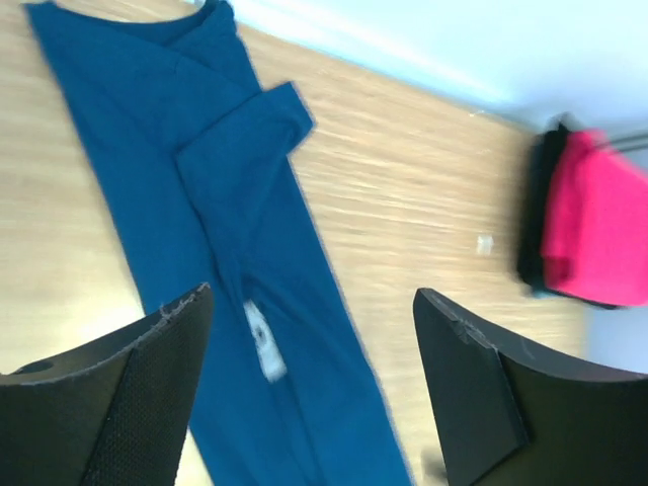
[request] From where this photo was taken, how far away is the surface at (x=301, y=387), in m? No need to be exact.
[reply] Its depth is about 0.42 m.
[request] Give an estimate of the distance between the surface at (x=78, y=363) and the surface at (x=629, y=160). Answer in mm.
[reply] Straight line: 908 mm.
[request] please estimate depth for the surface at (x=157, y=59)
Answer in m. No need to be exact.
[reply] Approximately 0.34 m.
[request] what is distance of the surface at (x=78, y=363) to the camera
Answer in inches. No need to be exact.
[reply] Approximately 3 in.
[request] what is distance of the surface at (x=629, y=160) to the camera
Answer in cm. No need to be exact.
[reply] Depth: 73 cm.
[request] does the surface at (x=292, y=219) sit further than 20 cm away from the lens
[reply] Yes
